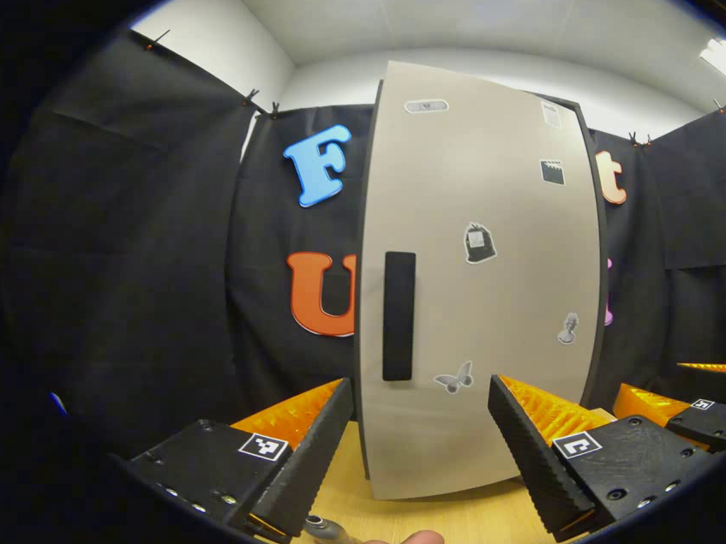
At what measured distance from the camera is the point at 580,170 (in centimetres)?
29.5

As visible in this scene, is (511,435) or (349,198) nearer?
(511,435)

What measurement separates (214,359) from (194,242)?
0.416m

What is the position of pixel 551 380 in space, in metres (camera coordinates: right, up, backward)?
(0.257, -0.185, -0.295)

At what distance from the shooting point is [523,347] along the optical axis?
0.995ft

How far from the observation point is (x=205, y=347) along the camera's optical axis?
752mm

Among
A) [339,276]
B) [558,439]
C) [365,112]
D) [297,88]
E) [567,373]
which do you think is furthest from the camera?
[297,88]

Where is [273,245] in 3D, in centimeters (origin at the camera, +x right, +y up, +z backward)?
(-30.1, 9.6, -88.1)

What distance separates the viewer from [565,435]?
0.213 ft

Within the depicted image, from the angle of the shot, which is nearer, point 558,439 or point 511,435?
point 558,439

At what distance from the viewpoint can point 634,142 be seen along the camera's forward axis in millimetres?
640

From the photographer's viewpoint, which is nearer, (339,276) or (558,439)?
(558,439)

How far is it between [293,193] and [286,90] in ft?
3.242

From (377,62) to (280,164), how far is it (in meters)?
1.010

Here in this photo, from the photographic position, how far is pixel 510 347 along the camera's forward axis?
305mm

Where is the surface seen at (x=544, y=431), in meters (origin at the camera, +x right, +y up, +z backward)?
(0.066, -0.075, -0.073)

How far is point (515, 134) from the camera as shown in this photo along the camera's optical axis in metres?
0.304

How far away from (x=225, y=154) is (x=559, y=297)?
3.478ft

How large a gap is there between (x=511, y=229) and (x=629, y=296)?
0.827 metres

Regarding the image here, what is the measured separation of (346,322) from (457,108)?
0.669m

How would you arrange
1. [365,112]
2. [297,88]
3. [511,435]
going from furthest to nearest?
[297,88]
[365,112]
[511,435]

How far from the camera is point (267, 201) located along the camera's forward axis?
0.909 m

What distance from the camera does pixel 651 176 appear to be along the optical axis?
0.587 metres
